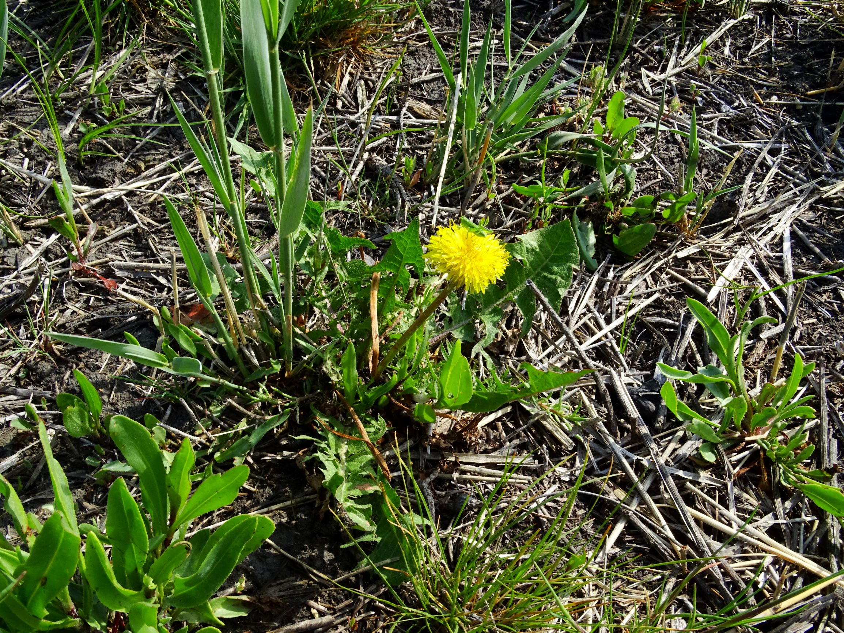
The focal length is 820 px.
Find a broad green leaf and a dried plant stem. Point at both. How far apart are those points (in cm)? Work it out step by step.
Broad green leaf: pixel (297, 182), depth ~ 31.2 cm
Dried plant stem: pixel (447, 148), depth ~ 48.8 cm
Difference in the image plane ~ 8.0 cm
Depth difference = 48.8 - 31.2 = 17.6 cm
Straight-line distance = sqrt(difference in the image plane**2 + depth difference**2) = sqrt(8.0**2 + 17.6**2) = 19.3 cm
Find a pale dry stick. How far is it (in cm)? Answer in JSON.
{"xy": [667, 478], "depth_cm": 41.6}
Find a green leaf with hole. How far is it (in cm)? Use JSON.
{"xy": [126, 535], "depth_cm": 30.9}
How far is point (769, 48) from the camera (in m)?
0.62
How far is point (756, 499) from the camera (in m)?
0.42
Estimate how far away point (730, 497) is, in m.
0.42
